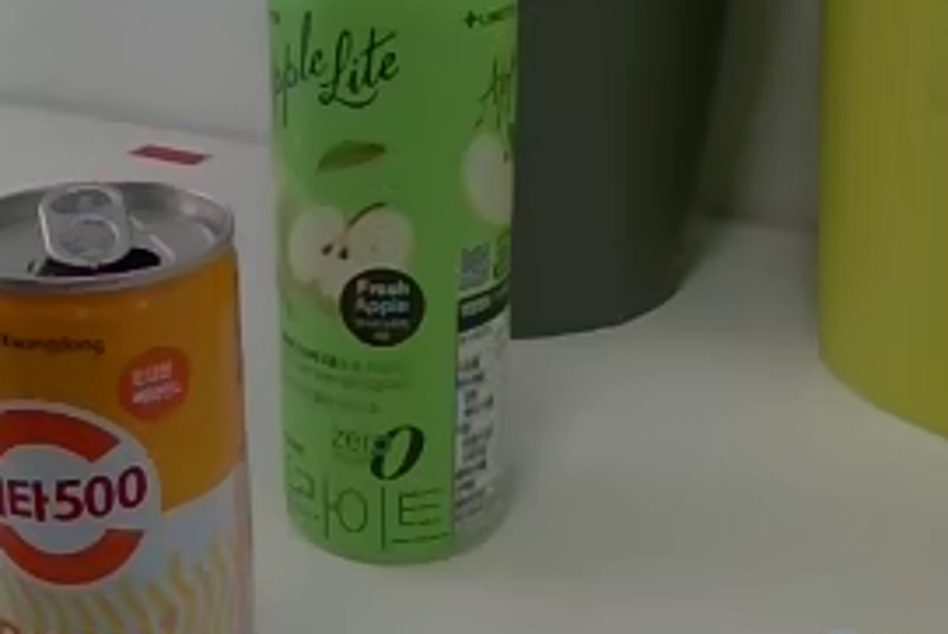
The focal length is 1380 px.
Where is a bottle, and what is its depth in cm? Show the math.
Location: (393, 222)
Endpoints: (274, 162), (512, 162)
Span in pixels = 512 - 274 = 238 px
Physical span ≈ 6.0 cm
Distance from the camera = focal length * physical span / span in pixels = 1380 * 6.0 / 238 = 34.8 cm
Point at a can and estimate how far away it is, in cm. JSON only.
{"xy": [106, 537], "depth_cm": 23.8}
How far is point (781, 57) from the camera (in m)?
0.589
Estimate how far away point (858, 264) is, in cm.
45.0
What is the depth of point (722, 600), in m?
0.359
